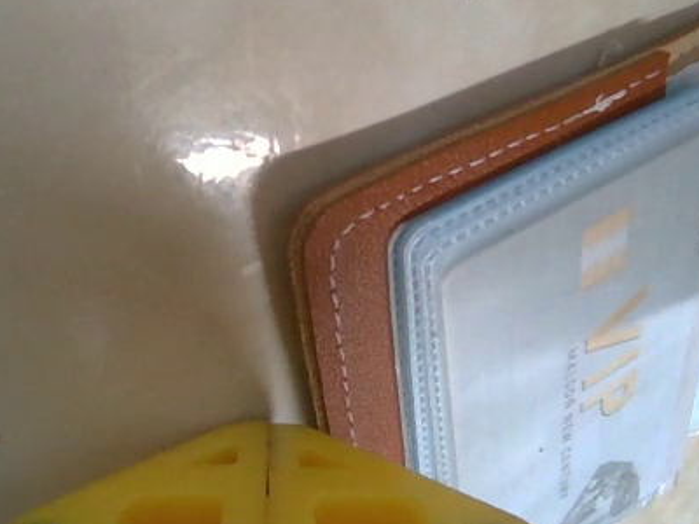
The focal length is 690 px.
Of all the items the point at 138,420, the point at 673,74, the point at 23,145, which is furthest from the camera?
the point at 673,74

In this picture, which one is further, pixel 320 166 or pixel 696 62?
pixel 696 62

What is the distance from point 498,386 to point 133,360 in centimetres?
5.4

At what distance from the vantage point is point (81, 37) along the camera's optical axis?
5.4 centimetres

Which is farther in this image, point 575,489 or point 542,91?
point 575,489

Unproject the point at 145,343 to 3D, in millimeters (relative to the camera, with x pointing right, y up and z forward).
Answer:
(-23, -9, 75)

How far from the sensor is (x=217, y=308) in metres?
0.08

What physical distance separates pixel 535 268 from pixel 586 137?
1.8 centimetres

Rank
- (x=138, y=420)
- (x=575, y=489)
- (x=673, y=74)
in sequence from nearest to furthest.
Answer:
1. (x=138, y=420)
2. (x=673, y=74)
3. (x=575, y=489)

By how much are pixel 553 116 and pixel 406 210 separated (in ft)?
0.08

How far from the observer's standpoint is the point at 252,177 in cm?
7.2

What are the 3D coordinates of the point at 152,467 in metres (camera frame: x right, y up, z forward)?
(-0.022, -0.023, 0.077)

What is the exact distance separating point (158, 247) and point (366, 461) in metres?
0.03

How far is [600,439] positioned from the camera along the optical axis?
5.11 inches

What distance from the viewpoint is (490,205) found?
0.280 ft

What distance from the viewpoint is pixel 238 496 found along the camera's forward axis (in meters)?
0.07

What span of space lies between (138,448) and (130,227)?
1.21 inches

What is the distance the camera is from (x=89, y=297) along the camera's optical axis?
2.68 inches

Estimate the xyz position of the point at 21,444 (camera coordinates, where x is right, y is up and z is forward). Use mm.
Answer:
(-36, -20, 72)

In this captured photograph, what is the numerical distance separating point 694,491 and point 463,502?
17.4 cm

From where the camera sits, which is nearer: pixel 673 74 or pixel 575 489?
pixel 673 74

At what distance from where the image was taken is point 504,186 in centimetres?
8.6

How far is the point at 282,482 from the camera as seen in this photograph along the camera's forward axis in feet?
0.24
